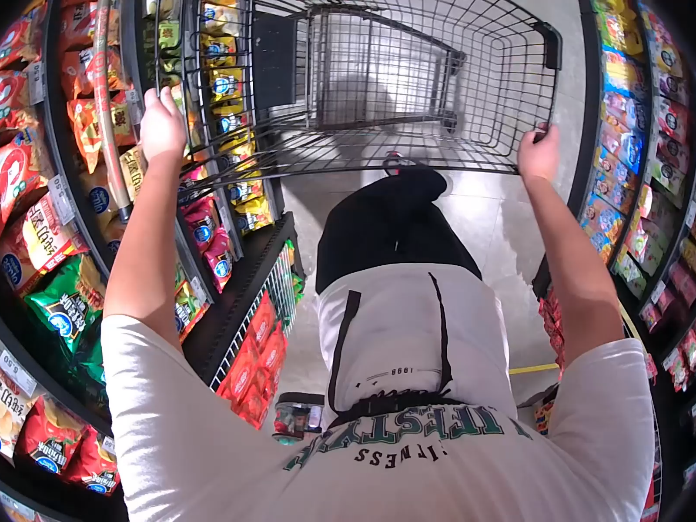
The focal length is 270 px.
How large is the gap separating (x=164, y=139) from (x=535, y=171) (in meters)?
0.569

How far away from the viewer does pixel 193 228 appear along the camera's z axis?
2.241 ft

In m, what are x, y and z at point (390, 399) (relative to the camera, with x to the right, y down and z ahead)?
(0.057, 0.182, 0.316)

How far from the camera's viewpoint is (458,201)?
113.9cm

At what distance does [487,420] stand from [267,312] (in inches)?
31.82

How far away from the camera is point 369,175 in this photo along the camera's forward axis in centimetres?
114.6

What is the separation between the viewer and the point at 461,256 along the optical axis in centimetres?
60.2

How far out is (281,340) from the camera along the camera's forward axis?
102.6cm

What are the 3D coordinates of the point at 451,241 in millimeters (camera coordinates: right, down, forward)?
(263, -52, 645)

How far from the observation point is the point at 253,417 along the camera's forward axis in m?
0.742

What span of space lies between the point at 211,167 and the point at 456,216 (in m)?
1.029

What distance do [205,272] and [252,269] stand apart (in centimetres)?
21.4

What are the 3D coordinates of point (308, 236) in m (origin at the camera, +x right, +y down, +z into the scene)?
(-0.206, -0.130, 1.387)

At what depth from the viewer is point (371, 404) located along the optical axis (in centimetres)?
31.7

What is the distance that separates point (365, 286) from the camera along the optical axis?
0.510 metres

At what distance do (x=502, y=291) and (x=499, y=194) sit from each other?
0.587m

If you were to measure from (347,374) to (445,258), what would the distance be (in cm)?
34.6

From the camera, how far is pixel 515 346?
158.7 cm
